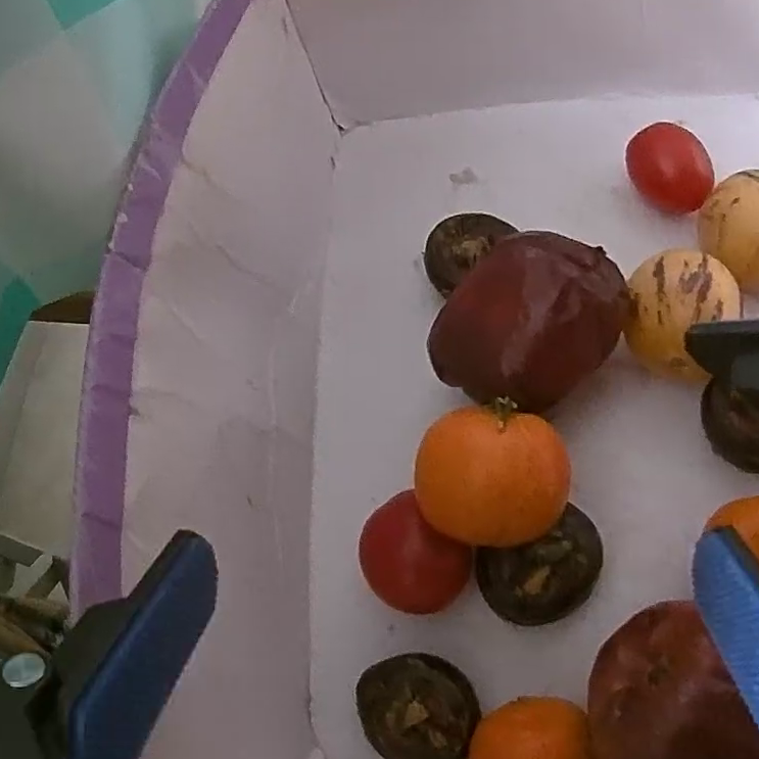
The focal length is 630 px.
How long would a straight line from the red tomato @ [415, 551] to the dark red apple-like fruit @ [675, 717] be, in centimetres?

Best guess: 9.4 centimetres.

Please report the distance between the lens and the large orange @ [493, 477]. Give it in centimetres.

Roughly 17.2 centimetres from the viewpoint.

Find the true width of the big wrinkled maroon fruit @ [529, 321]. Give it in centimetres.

Best guess: 6.3 centimetres.

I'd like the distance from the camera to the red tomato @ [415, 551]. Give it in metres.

I'd say 0.191 metres.

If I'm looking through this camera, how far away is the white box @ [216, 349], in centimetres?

The camera is 18.4 centimetres from the white box @ [216, 349].

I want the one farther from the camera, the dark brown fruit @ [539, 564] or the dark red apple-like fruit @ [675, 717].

That's the dark brown fruit.

